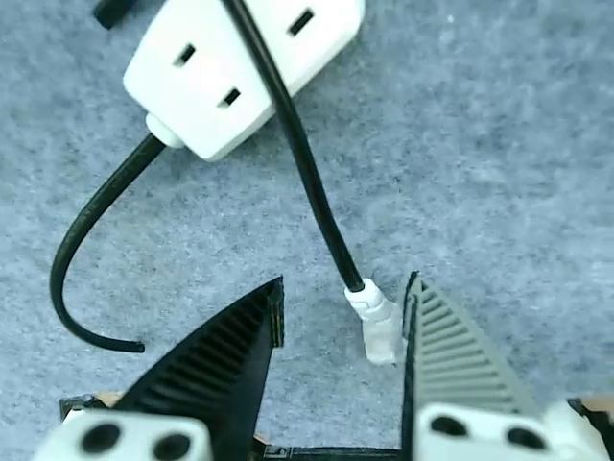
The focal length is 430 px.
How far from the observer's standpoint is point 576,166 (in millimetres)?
113

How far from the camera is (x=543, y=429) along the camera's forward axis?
0.075 m

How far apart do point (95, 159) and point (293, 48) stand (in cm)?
7.9

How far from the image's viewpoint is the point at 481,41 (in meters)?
0.100

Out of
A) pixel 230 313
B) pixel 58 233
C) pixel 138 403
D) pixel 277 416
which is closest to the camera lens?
pixel 138 403

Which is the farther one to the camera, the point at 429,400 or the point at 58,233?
the point at 58,233

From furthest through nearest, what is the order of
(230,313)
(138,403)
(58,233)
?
(58,233) → (230,313) → (138,403)

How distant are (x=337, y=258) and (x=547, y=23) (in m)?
0.073

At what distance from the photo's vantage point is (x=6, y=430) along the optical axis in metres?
0.262

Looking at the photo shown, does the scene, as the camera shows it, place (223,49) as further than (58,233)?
No

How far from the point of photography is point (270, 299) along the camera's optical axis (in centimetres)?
12.2

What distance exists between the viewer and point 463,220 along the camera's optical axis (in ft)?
0.419

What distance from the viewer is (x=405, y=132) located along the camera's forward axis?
115 millimetres

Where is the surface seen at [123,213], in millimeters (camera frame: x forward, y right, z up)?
(146, -62, 6)

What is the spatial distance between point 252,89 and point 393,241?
0.067 metres

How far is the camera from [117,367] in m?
0.202

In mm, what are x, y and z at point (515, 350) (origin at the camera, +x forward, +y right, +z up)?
(155, 74, -42)

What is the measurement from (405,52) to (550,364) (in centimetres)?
12.3

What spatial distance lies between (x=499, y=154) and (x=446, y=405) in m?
0.067

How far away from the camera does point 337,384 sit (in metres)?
0.184

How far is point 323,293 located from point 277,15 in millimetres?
94

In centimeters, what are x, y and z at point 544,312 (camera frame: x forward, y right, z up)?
(14.3, 7.8, -2.6)

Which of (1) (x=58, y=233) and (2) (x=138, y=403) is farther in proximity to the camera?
(1) (x=58, y=233)
